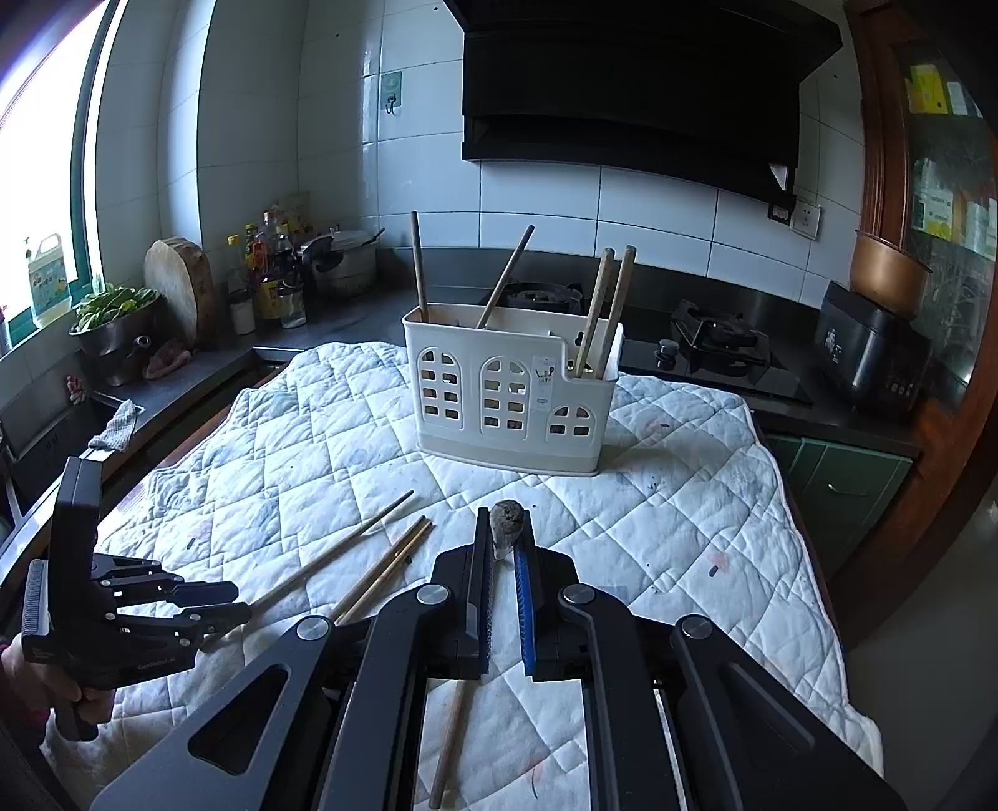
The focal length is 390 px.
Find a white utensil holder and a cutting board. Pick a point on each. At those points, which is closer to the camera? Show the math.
White utensil holder: pixel (497, 398), depth ≈ 34.1 cm
Cutting board: pixel (185, 297), depth ≈ 62.2 cm
Compare the depths: 34.1 < 62.2
Closer to the camera: white utensil holder
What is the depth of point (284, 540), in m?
0.29
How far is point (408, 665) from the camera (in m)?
0.06
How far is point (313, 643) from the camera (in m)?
0.06
